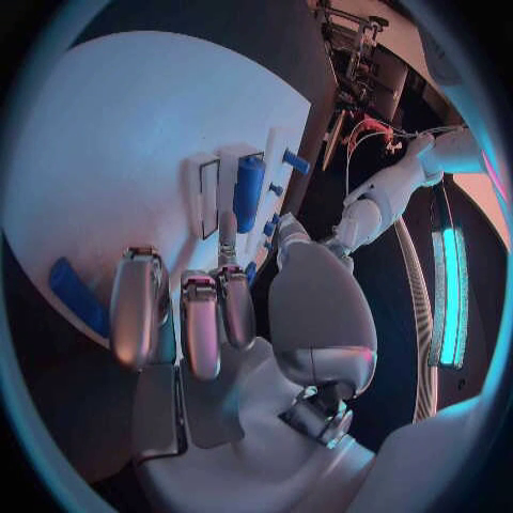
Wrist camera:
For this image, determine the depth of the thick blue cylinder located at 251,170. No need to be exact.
about 4 inches

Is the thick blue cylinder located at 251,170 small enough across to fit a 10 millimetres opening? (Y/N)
N

